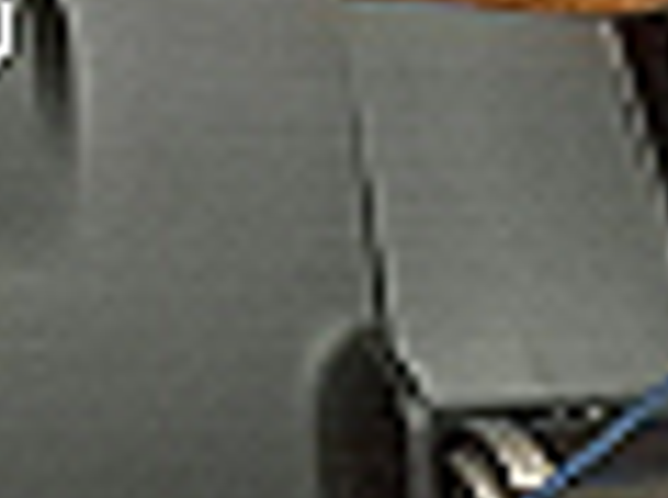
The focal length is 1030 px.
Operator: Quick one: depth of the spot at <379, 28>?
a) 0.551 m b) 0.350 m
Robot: a
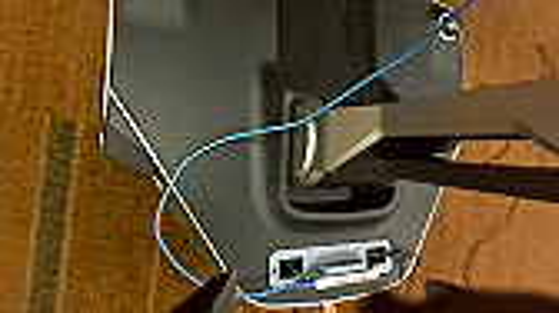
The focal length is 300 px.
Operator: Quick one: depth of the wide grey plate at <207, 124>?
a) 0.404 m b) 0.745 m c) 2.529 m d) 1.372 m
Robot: a
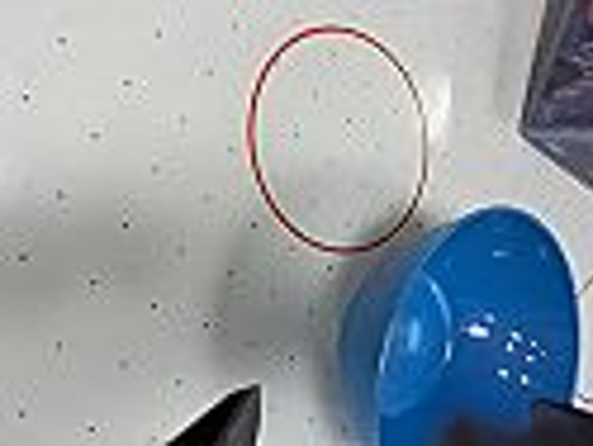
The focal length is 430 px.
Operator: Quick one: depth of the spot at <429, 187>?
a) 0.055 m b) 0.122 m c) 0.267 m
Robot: c
